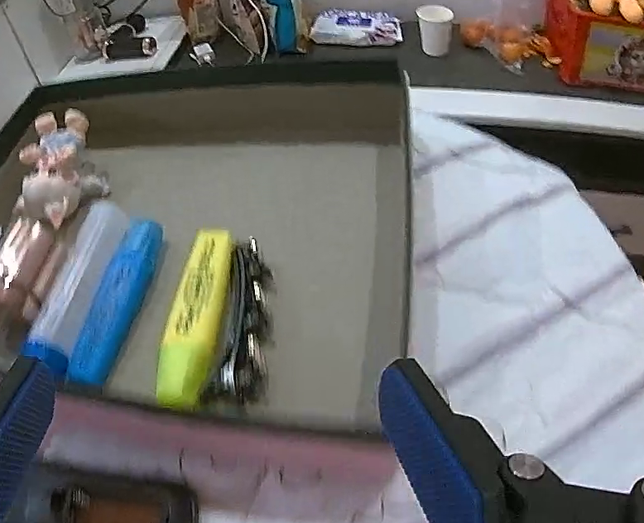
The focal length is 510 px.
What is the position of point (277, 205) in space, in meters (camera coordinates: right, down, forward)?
(-0.027, -0.034, 0.309)

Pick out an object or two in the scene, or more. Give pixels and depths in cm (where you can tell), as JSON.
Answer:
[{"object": "round counter", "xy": [511, 328], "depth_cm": 24.6}, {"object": "black remote-shaped bar", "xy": [110, 519], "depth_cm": 19.1}, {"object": "bright yellow oblong case", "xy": [195, 317], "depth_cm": 24.4}, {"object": "shallow rectangular box", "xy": [392, 129]}]

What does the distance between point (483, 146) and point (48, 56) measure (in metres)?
1.065

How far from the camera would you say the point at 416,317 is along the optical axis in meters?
0.257

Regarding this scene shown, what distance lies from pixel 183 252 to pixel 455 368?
0.166 meters

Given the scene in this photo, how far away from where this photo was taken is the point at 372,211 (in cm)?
30.0

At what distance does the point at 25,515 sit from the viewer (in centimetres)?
18.7

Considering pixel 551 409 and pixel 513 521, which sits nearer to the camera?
pixel 513 521

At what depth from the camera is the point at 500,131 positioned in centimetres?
86.0

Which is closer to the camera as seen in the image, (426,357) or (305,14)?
(426,357)

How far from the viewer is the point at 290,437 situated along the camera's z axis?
0.176 m

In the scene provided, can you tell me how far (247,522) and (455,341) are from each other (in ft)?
0.423

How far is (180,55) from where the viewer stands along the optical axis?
1.049 metres

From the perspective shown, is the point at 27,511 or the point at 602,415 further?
the point at 602,415

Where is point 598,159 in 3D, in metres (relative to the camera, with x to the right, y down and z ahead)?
(0.548, -0.184, 0.876)

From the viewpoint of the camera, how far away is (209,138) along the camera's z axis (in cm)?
35.0

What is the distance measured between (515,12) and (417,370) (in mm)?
1033

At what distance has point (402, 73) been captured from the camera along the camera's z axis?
0.293m
